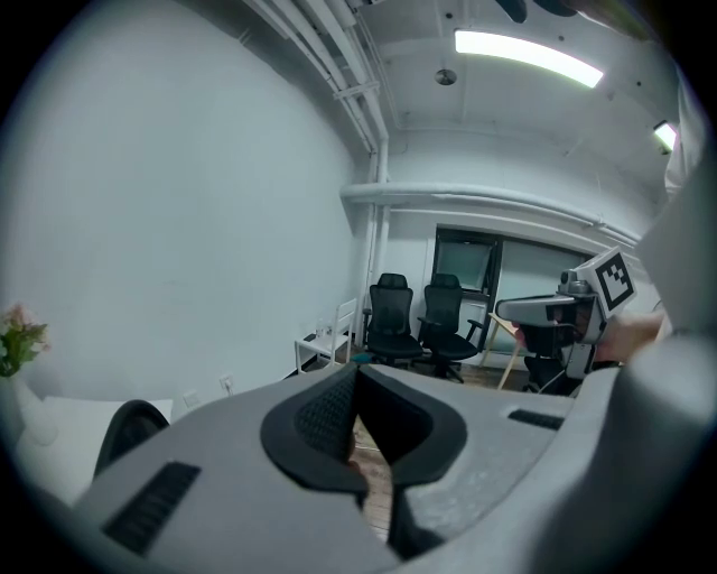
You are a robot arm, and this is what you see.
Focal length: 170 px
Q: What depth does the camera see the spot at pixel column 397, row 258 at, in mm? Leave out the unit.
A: 2301
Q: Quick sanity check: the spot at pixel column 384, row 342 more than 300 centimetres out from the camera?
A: No
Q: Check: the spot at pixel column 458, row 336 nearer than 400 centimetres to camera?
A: Yes
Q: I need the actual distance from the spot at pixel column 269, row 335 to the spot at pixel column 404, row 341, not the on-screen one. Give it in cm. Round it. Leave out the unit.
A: 127
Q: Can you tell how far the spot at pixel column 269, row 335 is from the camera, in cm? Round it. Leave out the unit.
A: 124
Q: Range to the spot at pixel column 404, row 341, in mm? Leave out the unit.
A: 1645
